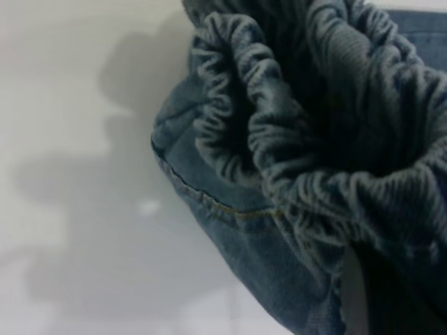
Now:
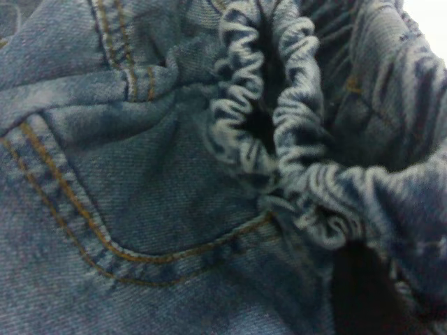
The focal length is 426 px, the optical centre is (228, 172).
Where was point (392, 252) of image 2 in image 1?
on the gripper
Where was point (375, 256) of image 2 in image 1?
on the gripper
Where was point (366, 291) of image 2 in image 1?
on the gripper
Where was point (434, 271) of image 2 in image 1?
on the gripper
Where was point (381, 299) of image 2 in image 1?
on the gripper
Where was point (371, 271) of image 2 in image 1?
on the gripper
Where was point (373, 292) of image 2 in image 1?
on the gripper
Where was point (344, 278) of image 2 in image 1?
on the gripper
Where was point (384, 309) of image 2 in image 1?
on the gripper
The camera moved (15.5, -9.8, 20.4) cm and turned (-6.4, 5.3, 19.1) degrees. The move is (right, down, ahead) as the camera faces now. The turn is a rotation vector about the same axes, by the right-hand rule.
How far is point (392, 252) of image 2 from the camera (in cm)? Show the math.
Same point in image 1: it moves with the camera, so can't triangulate
Estimated depth: about 11.0 cm
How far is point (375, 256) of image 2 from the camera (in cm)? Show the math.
Same point in image 1: it moves with the camera, so can't triangulate
Estimated depth: about 11.3 cm
